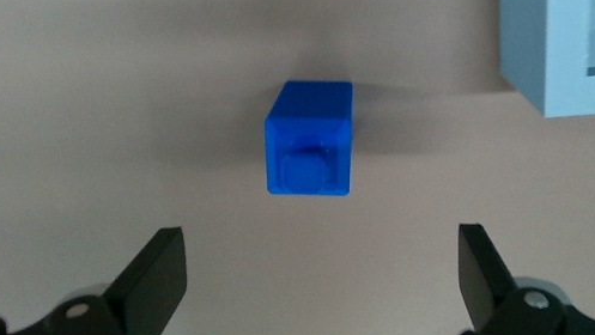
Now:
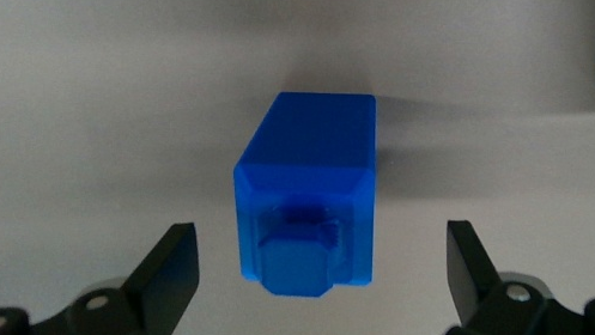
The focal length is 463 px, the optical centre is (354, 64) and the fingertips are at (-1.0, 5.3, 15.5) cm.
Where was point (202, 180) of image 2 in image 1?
[233, 144]
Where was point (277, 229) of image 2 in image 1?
[292, 152]
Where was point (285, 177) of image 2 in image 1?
[297, 124]
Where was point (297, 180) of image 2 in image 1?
[304, 126]
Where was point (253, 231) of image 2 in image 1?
[277, 158]
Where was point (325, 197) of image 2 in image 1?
[320, 136]
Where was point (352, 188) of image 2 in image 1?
[336, 130]
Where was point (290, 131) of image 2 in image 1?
[297, 102]
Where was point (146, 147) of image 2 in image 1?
[192, 122]
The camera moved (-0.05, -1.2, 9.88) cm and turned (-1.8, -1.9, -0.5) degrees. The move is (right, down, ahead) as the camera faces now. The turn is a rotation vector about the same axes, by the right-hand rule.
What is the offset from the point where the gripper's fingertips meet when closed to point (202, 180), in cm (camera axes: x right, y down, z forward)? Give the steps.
Same point in image 1: (233, 144)
Lens distortion: small
Without the rotation = (233, 144) rotated by (1.8, 1.9, 0.5) degrees = (249, 128)
Disparity in y = 128 - 180 = -52 px
Pixels from centre = 128 - 64 = 64 px
Depth = (focal length * move down - pixels from centre * move ahead) / disparity = (463 * (-1.2) - 64 * 9.88) / (-52) = (-555.6 - 632.32) / (-52) = -1187.92 / (-52) = 22.8 cm
Right of the camera = (x - centre x) * depth / focal length = (202 - 354) * 22.8 / 463 = -7.5 cm
Down from the camera = (y - centre y) * depth / focal length = (180 - 64) * 22.8 / 463 = 5.7 cm
From the fingertips = (right, down, depth) - fingertips = (-7.5, 5.7, 22.8) - (-1.0, 5.3, 15.5) = (-6.5, 0.4, 7.3) cm
Between the fingers? no
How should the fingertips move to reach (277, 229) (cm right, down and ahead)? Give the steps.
Same point in image 1: (292, 152)
Lens distortion: small
Without the rotation = (292, 152) rotated by (1.8, 1.9, 0.5) degrees = (307, 136)
Disparity in y = 136 - 229 = -93 px
Pixels from centre = 136 - 64 = 72 px
Depth = (focal length * move down - pixels from centre * move ahead) / disparity = (463 * (-1.2) - 72 * 9.88) / (-93) = (-555.6 - 711.36) / (-93) = -1266.96 / (-93) = 13.6 cm
Right of the camera = (x - centre x) * depth / focal length = (277 - 354) * 13.6 / 463 = -2.3 cm
Down from the camera = (y - centre y) * depth / focal length = (229 - 64) * 13.6 / 463 = 4.8 cm
From the fingertips = (right, down, depth) - fingertips = (-2.3, 4.8, 13.6) - (-1.0, 5.3, 15.5) = (-1.3, -0.5, -1.9) cm
Between the fingers? yes
